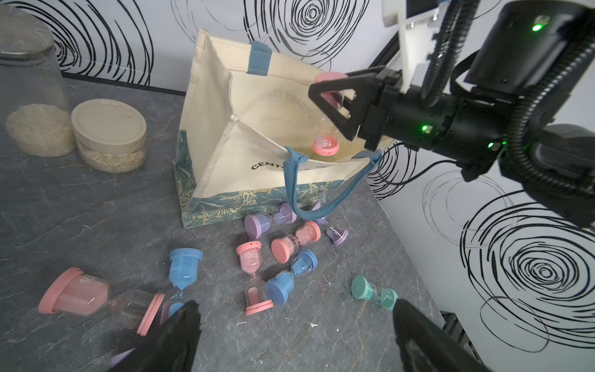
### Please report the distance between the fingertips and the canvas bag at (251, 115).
318 mm

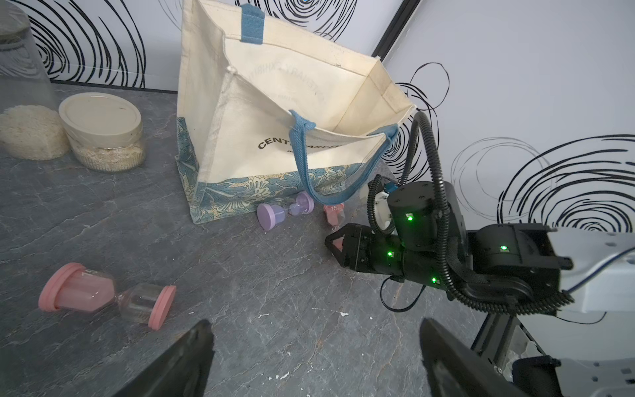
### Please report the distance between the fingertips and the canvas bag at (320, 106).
417 mm

